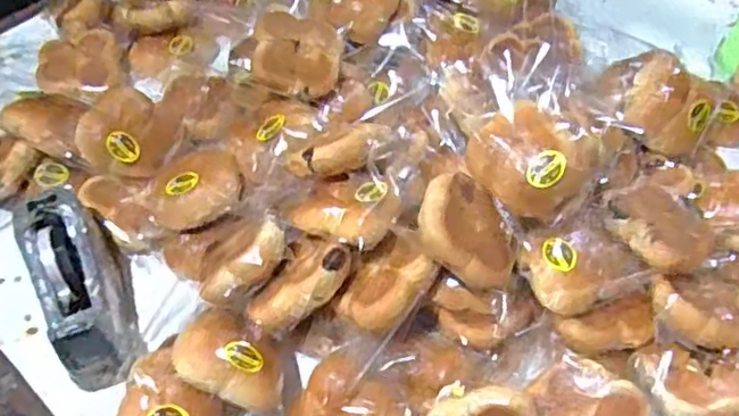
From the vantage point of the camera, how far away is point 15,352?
0.75 m

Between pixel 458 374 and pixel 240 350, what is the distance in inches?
8.66

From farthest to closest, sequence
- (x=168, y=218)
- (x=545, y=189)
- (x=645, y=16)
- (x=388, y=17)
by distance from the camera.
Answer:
1. (x=645, y=16)
2. (x=388, y=17)
3. (x=168, y=218)
4. (x=545, y=189)

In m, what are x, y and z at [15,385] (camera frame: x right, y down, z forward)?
(-0.372, 0.187, 0.726)

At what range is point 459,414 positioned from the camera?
63.3cm

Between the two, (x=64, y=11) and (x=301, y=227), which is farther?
(x=64, y=11)

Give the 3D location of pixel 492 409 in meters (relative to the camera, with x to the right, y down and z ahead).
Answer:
(0.112, 0.183, 0.624)

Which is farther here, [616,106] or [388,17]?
[388,17]

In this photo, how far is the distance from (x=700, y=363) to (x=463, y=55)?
493 mm

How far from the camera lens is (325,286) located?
666 mm

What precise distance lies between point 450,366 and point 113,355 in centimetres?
34.9

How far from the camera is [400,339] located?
682 millimetres

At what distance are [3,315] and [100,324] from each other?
6.53 inches

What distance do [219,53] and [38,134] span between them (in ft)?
0.89

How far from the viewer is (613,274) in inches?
26.45

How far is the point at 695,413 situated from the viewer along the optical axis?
0.65 metres

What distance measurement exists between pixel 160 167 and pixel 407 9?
38.9 cm

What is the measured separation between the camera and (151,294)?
0.81 metres

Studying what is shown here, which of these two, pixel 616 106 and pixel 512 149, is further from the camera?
pixel 616 106

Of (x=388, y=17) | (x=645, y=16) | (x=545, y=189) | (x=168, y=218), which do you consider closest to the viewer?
(x=545, y=189)

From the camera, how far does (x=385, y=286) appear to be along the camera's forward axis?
2.212 ft

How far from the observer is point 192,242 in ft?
2.58

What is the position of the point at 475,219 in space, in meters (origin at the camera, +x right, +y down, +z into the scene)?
(0.104, 0.012, 0.675)
